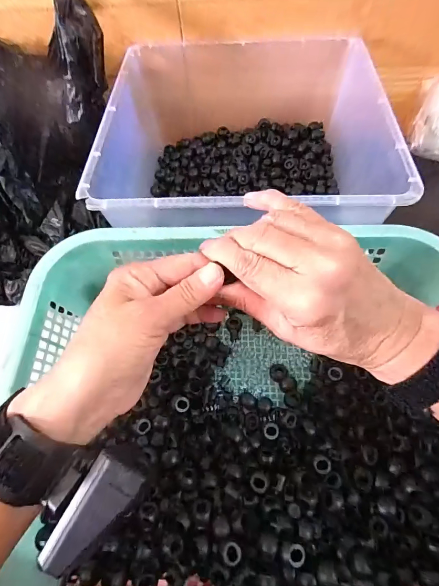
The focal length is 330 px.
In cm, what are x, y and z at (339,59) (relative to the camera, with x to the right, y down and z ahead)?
(15.6, -30.3, 43.1)

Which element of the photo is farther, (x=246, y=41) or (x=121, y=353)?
(x=246, y=41)

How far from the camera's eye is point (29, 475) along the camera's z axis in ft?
0.575

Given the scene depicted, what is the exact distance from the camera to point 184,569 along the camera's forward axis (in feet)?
0.784

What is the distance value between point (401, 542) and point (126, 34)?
2.017 feet

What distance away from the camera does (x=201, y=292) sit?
20.7 centimetres

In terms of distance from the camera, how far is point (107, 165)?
0.337 meters

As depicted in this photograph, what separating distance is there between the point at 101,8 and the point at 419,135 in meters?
0.468

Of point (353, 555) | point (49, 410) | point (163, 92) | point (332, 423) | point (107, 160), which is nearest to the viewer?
point (49, 410)

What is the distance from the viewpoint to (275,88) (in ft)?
1.542

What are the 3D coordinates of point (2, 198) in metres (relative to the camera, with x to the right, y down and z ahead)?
(-0.263, -0.114, 0.403)

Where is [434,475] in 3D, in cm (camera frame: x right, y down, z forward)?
(17.3, 14.7, 26.7)

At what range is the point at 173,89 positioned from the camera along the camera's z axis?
0.481 meters

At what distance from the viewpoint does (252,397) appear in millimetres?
321

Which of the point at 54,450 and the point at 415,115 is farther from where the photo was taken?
the point at 415,115

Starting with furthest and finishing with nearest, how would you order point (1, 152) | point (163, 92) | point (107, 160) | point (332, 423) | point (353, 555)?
1. point (163, 92)
2. point (1, 152)
3. point (107, 160)
4. point (332, 423)
5. point (353, 555)

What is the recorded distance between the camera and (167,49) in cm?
44.1

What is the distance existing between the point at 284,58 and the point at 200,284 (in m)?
0.397

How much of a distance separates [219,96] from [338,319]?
0.441 meters

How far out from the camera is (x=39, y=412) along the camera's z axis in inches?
7.17

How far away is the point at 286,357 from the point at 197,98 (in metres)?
0.397

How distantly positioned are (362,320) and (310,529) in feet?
0.575

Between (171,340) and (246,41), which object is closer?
(171,340)
